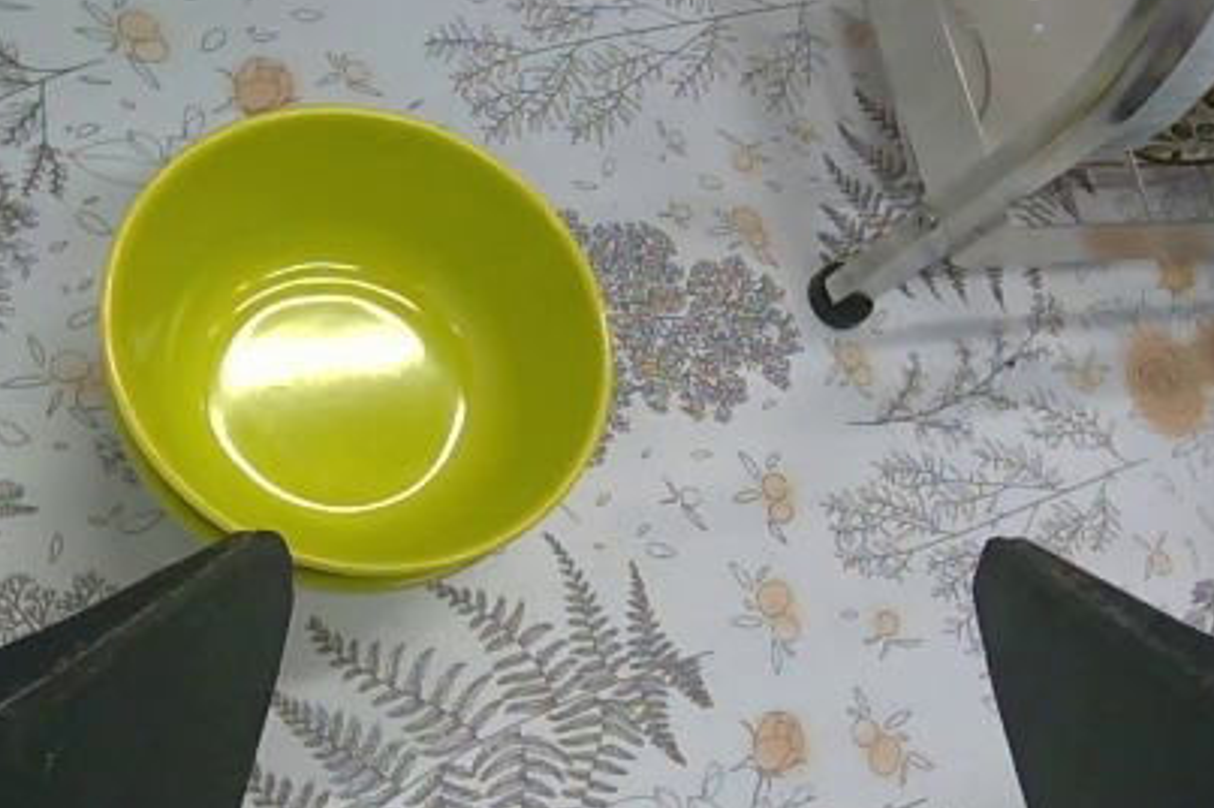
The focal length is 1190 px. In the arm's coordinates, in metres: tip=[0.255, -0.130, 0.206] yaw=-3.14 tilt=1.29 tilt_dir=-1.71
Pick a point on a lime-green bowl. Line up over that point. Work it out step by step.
Lime-green bowl: pixel (359, 351)
Spot straight below the gripper: (329, 732)
Offset right in the picture ≈ -0.009 m, after correcting for the viewing angle (in raw pixels, the point is right of the landing spot)
Offset up in the picture ≈ 0.091 m
Picture right, in the arm's axes = (cos(yaw), sin(yaw)) = (cos(-3.14), sin(-3.14)) = (-1.000, -0.002)
Picture up, in the arm's axes = (-sin(yaw), cos(yaw)) = (0.002, -1.000)
Move = offset right × picture right + offset up × picture up = -0.009 × (-1.000, -0.002) + 0.091 × (0.002, -1.000) = (0.009, -0.091) m
New position = tip + move = (0.255, -0.130) + (0.009, -0.091) = (0.264, -0.221) m
Length of the move = √(0.009² + (-0.091)²) = 0.091 m
Lined up already (within 0.02 m)? 0.091 ≥ 0.02, so no
